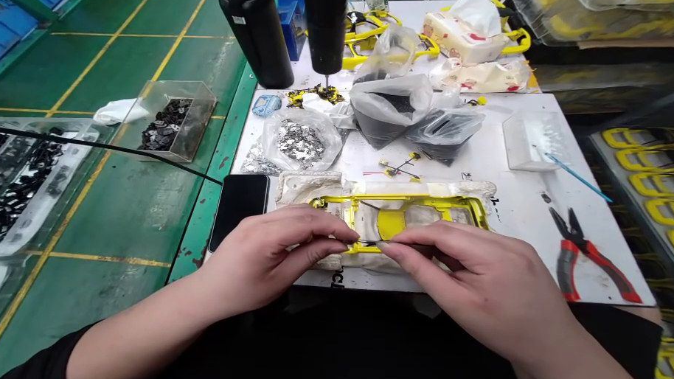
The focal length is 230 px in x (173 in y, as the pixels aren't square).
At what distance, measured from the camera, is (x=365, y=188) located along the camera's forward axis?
37.4 centimetres

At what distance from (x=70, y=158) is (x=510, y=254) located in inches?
27.63

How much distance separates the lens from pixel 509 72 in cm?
43.4

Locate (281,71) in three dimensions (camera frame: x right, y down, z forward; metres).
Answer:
(-0.110, -0.308, 0.414)

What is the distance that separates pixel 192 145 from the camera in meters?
0.413

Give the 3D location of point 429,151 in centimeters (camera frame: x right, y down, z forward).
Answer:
(15.9, -8.9, 40.1)

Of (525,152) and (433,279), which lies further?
(525,152)

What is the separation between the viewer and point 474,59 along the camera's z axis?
0.457m

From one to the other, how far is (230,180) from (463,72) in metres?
0.506

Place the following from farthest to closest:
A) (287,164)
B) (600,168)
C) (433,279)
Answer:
(600,168), (287,164), (433,279)

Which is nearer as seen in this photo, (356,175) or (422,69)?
(356,175)

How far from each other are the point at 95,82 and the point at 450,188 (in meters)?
0.825

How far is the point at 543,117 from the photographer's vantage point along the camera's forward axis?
0.410m

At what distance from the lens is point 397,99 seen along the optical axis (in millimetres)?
374

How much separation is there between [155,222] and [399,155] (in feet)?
1.446

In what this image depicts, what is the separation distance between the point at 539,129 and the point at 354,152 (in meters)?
0.324

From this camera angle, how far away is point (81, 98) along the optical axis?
0.460 metres

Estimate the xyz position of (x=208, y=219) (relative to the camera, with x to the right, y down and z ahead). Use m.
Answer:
(-0.210, 0.063, 0.383)

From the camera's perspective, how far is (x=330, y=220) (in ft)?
0.678

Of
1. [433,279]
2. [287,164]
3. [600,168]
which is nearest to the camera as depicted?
[433,279]

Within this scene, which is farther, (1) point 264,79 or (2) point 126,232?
(1) point 264,79

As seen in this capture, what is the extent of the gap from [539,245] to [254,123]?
1.759 feet

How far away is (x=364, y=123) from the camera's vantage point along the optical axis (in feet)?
1.268
